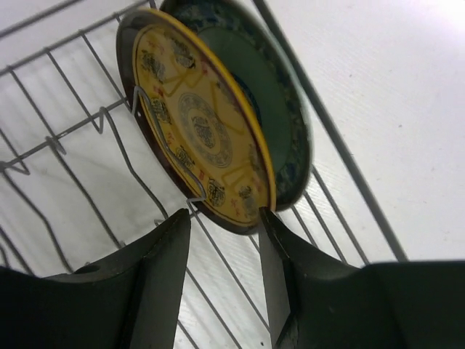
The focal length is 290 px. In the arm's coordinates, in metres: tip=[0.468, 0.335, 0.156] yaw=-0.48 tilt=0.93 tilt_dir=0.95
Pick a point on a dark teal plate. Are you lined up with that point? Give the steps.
Dark teal plate: at (279, 109)
Spot straight below the gripper: (210, 206)
Gap right in the image ≈ 0.026 m
Gap up in the image ≈ 0.052 m
Image right, in the arm's axes = (cos(yaw), sin(yaw)) = (cos(-0.48), sin(-0.48)) = (0.887, -0.462)
Image up, in the arm's axes = (-sin(yaw), cos(yaw)) = (0.462, 0.887)
Move = gap right × image right + gap up × image up = 0.026 × (0.887, -0.462) + 0.052 × (0.462, 0.887) = (0.047, 0.034) m
Goal = tip + move = (0.468, 0.335) + (0.047, 0.034) = (0.515, 0.369) m
Distance to move = √(0.047² + 0.034²) = 0.058 m
Lined up (within 0.02 m)? 0.058 ≥ 0.02, so no
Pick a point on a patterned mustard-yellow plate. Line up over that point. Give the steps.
Patterned mustard-yellow plate: at (200, 130)
Spot straight below the gripper: (210, 206)
Gap right in the image ≈ -0.009 m
Gap up in the image ≈ 0.050 m
Image right, in the arm's axes = (cos(yaw), sin(yaw)) = (cos(-0.48), sin(-0.48)) = (0.887, -0.462)
Image up, in the arm's axes = (-sin(yaw), cos(yaw)) = (0.462, 0.887)
Move = gap right × image right + gap up × image up = -0.009 × (0.887, -0.462) + 0.050 × (0.462, 0.887) = (0.015, 0.049) m
Goal = tip + move = (0.468, 0.335) + (0.015, 0.049) = (0.483, 0.384) m
Distance to move = √(0.015² + 0.049²) = 0.051 m
Already lined up (within 0.02 m)? 0.051 ≥ 0.02, so no
